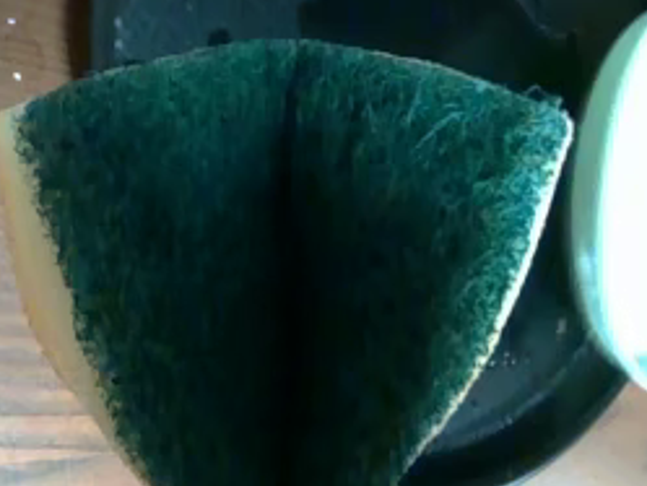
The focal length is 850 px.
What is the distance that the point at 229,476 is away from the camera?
0.073 meters

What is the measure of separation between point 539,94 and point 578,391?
150mm

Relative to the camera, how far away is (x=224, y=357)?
0.075 m

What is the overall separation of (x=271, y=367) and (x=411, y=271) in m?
0.015

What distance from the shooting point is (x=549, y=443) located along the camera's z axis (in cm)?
41.5

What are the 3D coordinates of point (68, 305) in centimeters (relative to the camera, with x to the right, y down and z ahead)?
(-2.3, 0.6, 7.5)

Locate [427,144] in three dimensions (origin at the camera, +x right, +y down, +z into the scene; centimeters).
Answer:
(1.0, -0.9, 7.9)

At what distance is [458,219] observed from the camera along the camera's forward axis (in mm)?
77

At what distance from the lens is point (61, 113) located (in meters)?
0.077

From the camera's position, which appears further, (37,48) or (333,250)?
(37,48)

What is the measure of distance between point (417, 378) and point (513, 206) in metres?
0.018

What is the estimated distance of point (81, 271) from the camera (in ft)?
0.244

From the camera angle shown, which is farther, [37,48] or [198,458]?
[37,48]

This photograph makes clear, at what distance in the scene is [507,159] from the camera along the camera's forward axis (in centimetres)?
7.8

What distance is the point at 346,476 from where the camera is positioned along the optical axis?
7.4 centimetres

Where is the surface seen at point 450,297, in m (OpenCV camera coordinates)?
(0.011, 0.005, 0.076)

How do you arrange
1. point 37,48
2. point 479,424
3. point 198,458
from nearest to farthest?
point 198,458 → point 37,48 → point 479,424

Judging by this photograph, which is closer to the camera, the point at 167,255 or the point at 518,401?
the point at 167,255

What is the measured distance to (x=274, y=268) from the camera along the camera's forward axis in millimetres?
78

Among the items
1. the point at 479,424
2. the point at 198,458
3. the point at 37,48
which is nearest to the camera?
the point at 198,458

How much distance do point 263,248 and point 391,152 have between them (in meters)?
0.015
